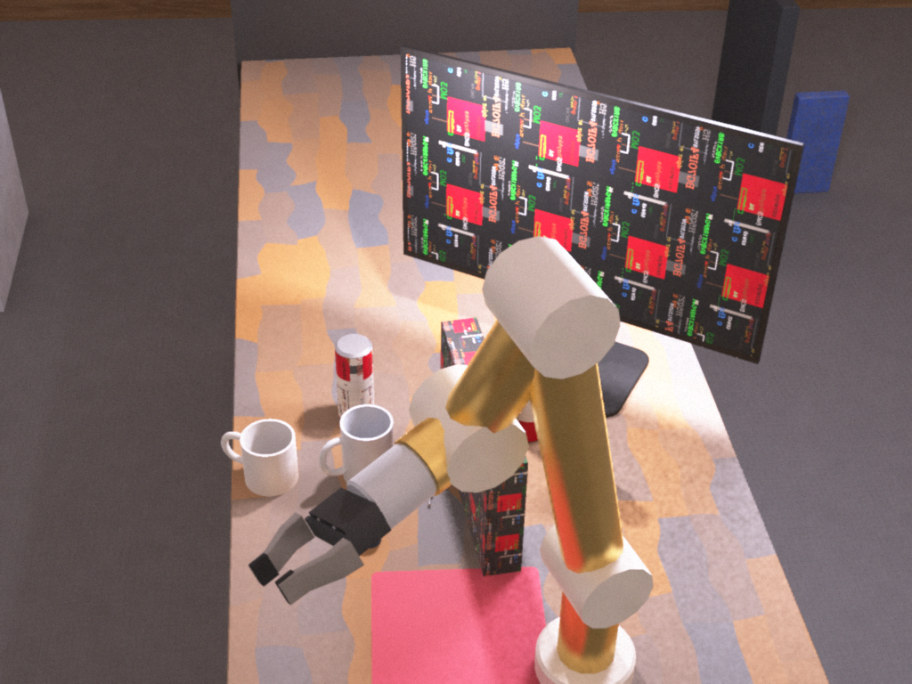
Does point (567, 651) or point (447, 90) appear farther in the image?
point (447, 90)

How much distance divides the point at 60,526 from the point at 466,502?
1.381 m

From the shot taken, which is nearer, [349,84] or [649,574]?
[649,574]

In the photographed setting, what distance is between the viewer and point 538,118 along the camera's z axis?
1.783m

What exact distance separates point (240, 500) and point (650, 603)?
56.9 cm

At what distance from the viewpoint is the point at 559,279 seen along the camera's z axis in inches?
45.30

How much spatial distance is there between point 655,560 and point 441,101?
698 mm

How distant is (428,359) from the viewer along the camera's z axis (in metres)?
2.033

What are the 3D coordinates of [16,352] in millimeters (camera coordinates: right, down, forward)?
(-1099, 26, 3274)

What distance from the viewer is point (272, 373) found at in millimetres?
2001

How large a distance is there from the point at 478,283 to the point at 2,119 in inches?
74.29

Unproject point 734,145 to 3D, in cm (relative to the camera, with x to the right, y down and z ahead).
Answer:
(35.4, -25.0, 166.7)

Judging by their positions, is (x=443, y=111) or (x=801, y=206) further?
(x=801, y=206)

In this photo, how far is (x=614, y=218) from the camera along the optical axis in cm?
181.8

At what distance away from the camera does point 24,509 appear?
112.38 inches

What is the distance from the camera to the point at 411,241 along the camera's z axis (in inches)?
79.49

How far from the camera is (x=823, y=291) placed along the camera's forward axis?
3.518 m

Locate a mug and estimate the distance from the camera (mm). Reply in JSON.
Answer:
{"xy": [269, 468], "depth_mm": 1765}
